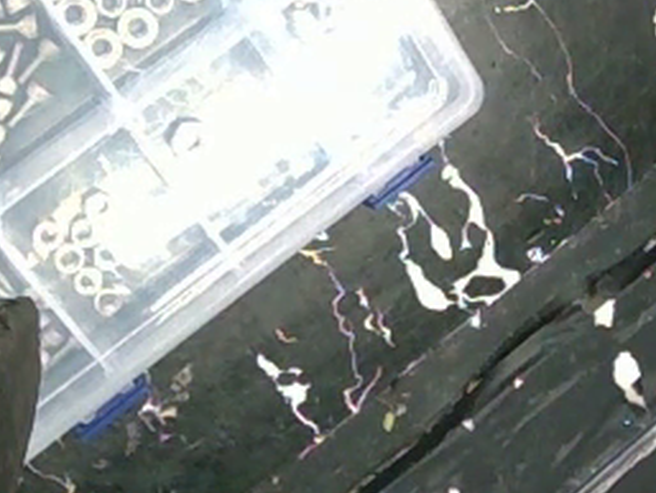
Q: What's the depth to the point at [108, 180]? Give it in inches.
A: 13.4 inches
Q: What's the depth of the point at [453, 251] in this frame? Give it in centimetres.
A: 42.7 centimetres
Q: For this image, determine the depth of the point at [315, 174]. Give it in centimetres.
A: 35.7 centimetres
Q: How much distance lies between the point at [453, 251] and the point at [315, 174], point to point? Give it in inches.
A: 3.6 inches
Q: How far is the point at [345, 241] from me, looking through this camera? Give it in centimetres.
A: 41.1 centimetres
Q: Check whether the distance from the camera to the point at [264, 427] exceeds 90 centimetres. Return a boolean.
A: False
